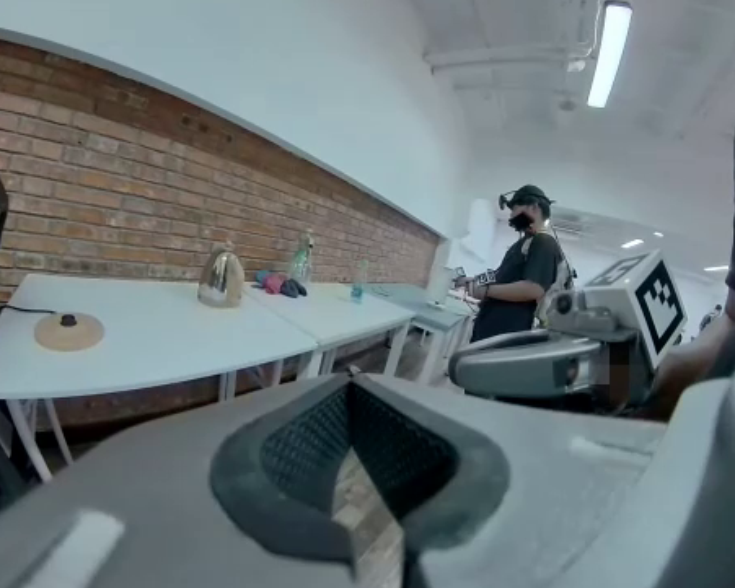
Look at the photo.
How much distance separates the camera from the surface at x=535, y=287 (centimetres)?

Estimated at 120.7 centimetres.

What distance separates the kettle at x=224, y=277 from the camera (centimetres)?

Estimated at 76.3 centimetres.

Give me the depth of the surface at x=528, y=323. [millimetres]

That's 1260 millimetres.

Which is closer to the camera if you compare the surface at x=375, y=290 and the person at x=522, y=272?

It looks like the person at x=522, y=272 is nearer.

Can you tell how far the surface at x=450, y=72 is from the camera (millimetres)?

Looks like 1722 millimetres.

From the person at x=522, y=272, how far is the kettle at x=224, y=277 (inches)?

I get 59.5 inches.

